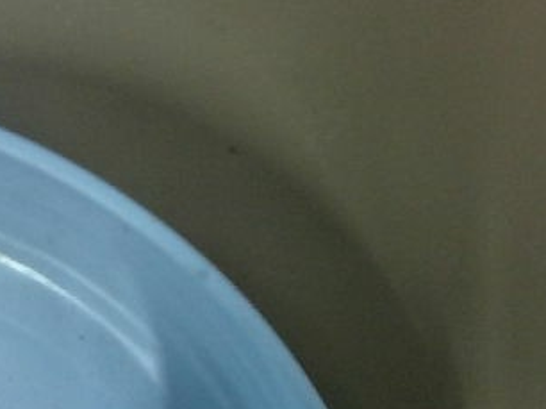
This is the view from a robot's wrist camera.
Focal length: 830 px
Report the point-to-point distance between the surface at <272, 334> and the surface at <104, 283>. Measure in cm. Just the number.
3.2
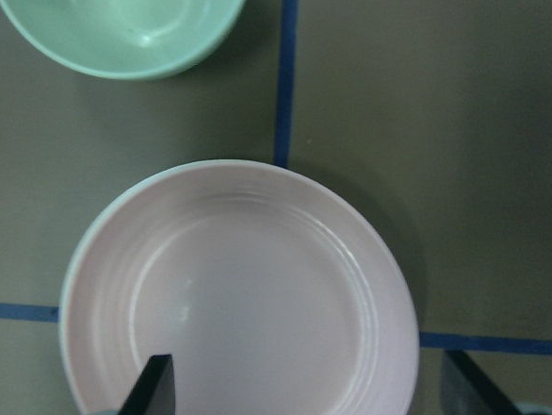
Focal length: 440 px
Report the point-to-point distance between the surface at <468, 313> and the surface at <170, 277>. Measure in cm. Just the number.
19.0
